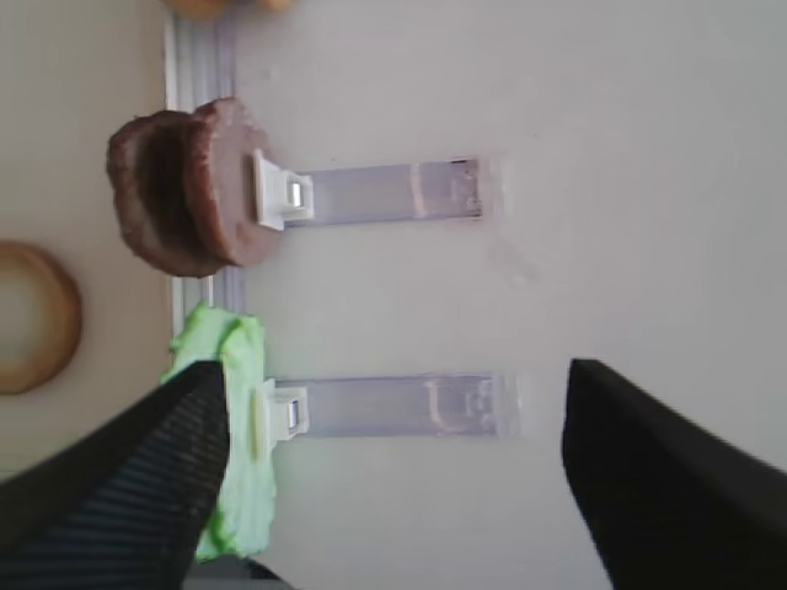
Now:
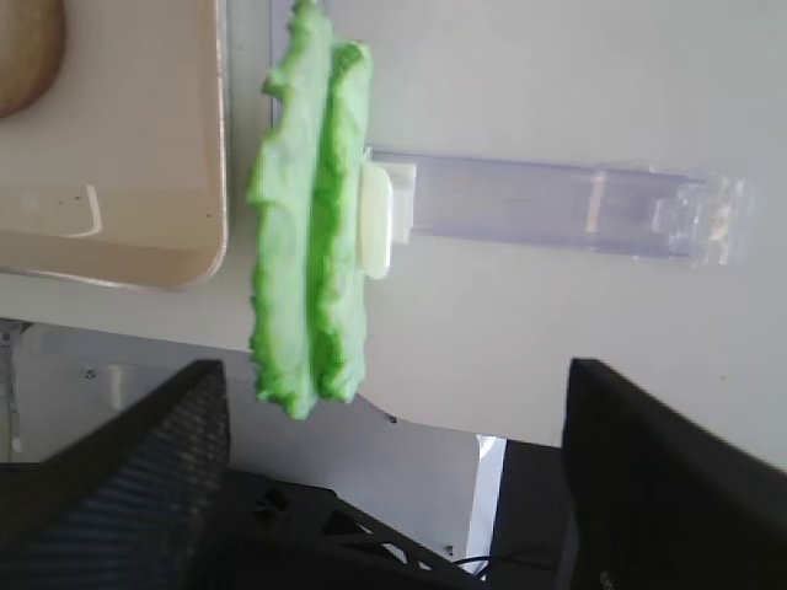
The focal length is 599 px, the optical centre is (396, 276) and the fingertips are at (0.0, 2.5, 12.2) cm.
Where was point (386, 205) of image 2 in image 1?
[267, 412]
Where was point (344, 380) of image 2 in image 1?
[234, 545]
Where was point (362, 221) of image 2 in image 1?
[252, 425]
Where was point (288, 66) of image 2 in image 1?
[184, 337]
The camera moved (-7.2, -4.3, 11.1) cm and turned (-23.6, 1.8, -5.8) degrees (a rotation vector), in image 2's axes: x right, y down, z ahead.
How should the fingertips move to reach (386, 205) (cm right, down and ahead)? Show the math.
Same point in image 1: (267, 412)
Lens distortion: small
Corrected for the turn = (267, 412) rotated by (23.6, -1.8, 5.8) degrees = (247, 147)
Shift in x = 247 − 386 = -139 px
Pixels from centre = 247 − 396 = -149 px
Depth = (focal length × move right − pixels from centre × move ahead) ÷ shift = (599 × (-7.2) − (-149) × 11.1) ÷ (-139) = (-4312.8 − (-1653.9)) ÷ (-139) = -2658.9 ÷ (-139) = 19.1 cm
Right of the camera = (x − centre x) × depth ÷ focal length = (386 − 396) × 19.1 ÷ 599 = -0.3 cm
Down from the camera = (y − centre y) × depth ÷ focal length = (205 − 276) × 19.1 ÷ 599 = -2.3 cm
Offset = (right, down, depth) − fingertips = (-0.3, -2.3, 19.1) − (0.0, 2.5, 12.2) = (-0.3, -4.8, 6.9) cm
Between the fingers? no
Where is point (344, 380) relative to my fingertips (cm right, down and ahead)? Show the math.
Same point in image 1: (234, 545)
Lens distortion: small
Corrected for the turn = (234, 545) rotated by (23.6, -1.8, 5.8) degrees = (215, 267)
Shift in x = 215 − 344 = -129 px
Pixels from centre = 215 − 396 = -181 px
Depth = (focal length × move right − pixels from centre × move ahead) ÷ shift = (599 × (-7.2) − (-181) × 11.1) ÷ (-129) = (-4312.8 − (-2009.1)) ÷ (-129) = -2303.7 ÷ (-129) = 17.9 cm
Right of the camera = (x − centre x) × depth ÷ focal length = (344 − 396) × 17.9 ÷ 599 = -1.6 cm
Down from the camera = (y − centre y) × depth ÷ focal length = (380 − 276) × 17.9 ÷ 599 = 3.1 cm
Offset = (right, down, depth) − fingertips = (-1.6, 3.1, 17.9) − (0.0, 2.5, 12.2) = (-1.6, 0.6, 5.7) cm
Between the fingers? no
